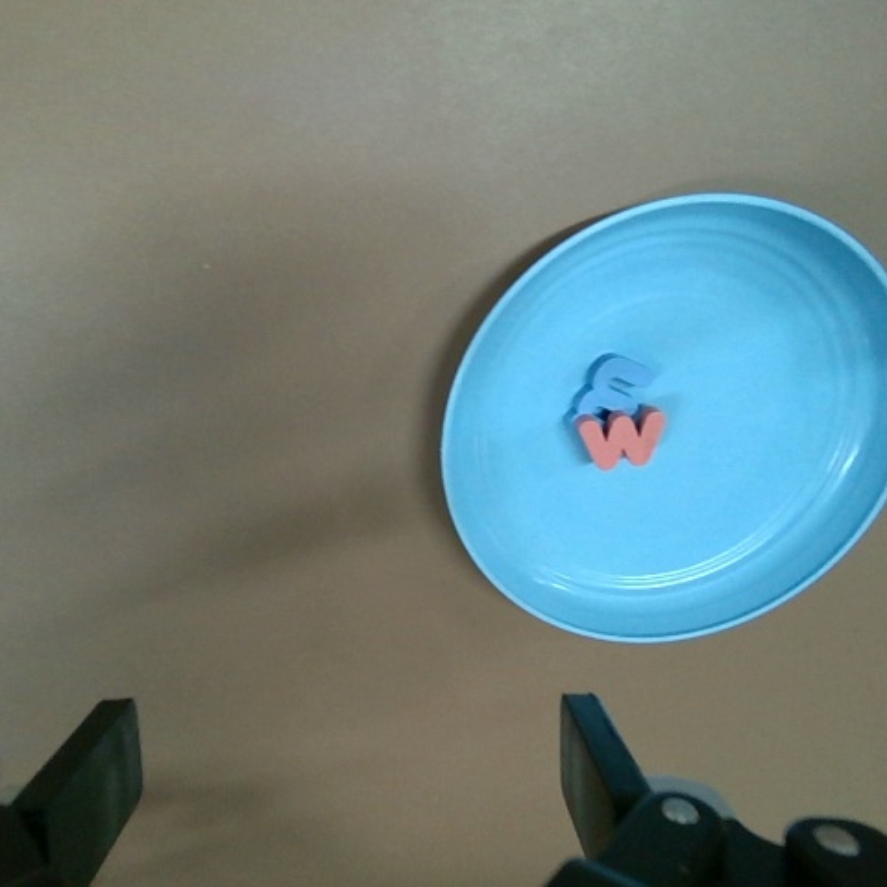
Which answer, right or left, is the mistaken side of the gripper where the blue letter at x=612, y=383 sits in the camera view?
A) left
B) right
A) left
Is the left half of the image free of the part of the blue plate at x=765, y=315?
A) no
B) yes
B) yes
